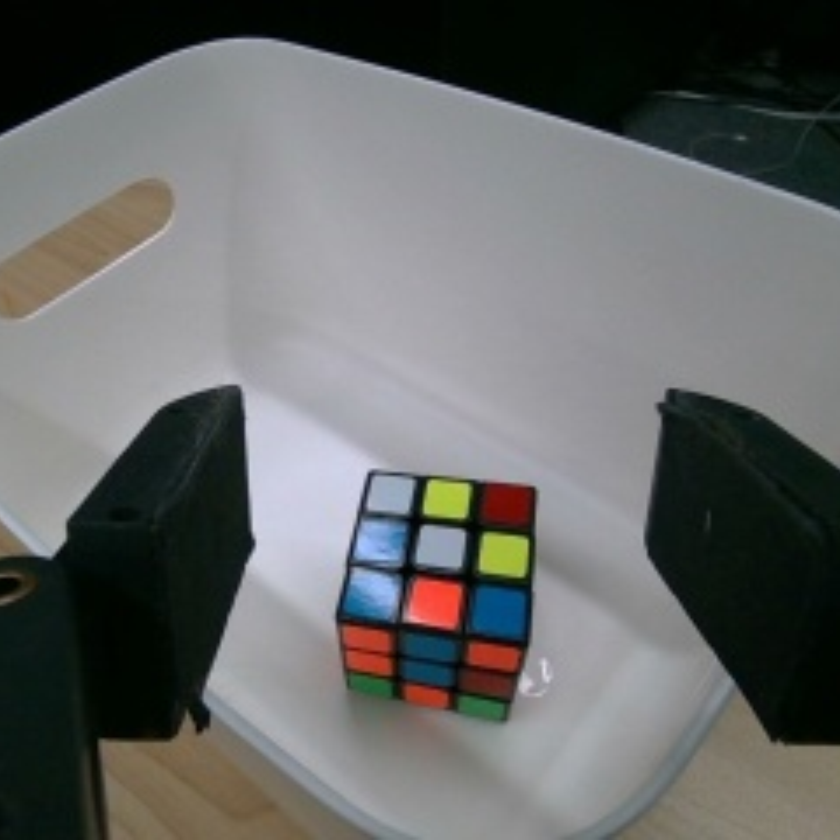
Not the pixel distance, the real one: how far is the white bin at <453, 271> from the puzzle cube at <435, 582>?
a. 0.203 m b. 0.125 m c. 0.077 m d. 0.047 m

b. 0.125 m

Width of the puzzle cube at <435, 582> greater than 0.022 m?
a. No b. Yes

b. Yes

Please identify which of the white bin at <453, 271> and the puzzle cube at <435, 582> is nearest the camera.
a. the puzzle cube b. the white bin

a. the puzzle cube

